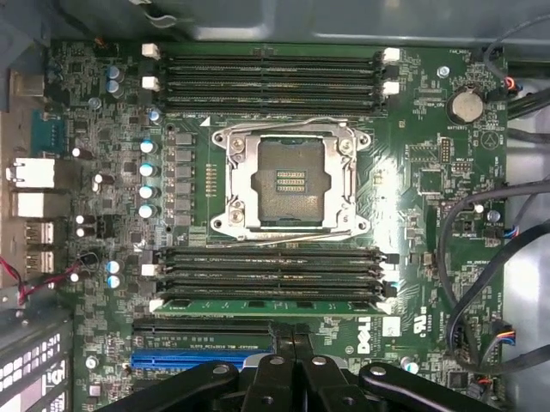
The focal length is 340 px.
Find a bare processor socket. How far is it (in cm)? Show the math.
Pixel: (291, 183)
Endpoints: (226, 178), (355, 178)
Apparent size = 355 - 226 = 129 px
Actual size ~ 8.4 cm
Distance from the camera = focal length * actual size / apparent size = 340 * 8.4 / 129 = 22.1 cm
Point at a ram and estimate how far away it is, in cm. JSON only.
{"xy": [271, 304], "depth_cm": 21.1}
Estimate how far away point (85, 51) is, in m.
0.224
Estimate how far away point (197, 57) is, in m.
0.220
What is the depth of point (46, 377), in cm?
20.1
